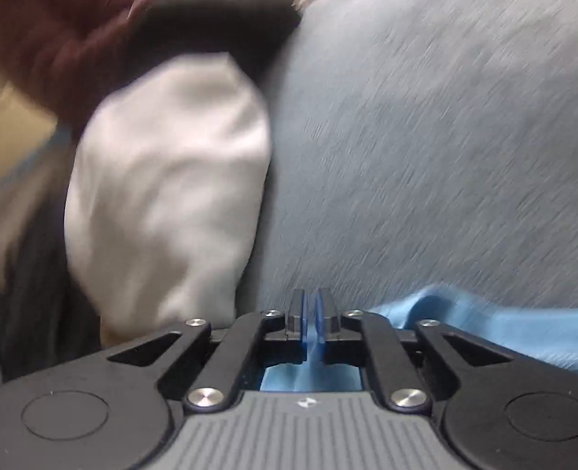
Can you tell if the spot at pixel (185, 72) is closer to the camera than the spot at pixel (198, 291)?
No
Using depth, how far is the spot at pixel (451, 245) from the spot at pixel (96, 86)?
0.473 m
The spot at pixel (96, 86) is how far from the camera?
0.395 m
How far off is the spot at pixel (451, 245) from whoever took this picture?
0.148 m
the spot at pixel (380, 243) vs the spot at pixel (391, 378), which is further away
The spot at pixel (380, 243)
